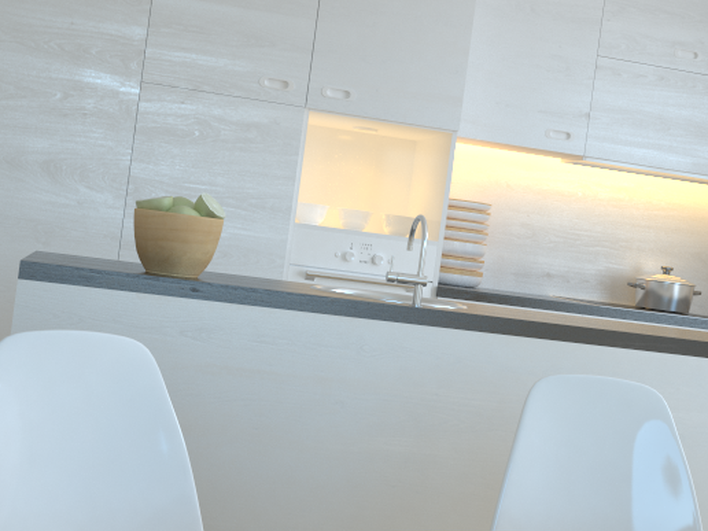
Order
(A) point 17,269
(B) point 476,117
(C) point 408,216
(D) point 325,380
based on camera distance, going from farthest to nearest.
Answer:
(C) point 408,216 → (B) point 476,117 → (A) point 17,269 → (D) point 325,380

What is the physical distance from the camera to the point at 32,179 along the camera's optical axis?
4.34 metres

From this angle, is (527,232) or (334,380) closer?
(334,380)

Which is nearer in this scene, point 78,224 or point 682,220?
point 78,224

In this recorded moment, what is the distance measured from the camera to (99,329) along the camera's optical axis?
8.66 feet

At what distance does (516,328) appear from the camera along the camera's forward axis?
2826mm

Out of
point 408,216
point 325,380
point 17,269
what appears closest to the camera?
point 325,380

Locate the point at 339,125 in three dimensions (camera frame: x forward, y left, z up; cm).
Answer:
(497, 6, 57)

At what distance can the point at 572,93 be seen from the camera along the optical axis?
4932 mm

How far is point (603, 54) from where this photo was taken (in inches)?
195

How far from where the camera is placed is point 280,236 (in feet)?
14.8

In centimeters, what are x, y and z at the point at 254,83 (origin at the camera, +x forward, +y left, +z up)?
(447, 36, 67)

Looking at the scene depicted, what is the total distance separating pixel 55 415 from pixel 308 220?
122 inches

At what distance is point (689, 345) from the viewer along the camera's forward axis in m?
2.92

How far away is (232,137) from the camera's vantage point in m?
4.47

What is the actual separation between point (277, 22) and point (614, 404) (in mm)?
2710

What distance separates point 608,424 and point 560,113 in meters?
2.96

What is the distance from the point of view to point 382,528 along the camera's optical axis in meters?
2.78

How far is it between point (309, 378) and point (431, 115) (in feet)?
6.86

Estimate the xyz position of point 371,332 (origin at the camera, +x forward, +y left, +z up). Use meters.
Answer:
(2.76, -0.04, -0.15)

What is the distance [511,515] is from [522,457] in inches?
3.9

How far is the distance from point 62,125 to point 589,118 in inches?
82.4
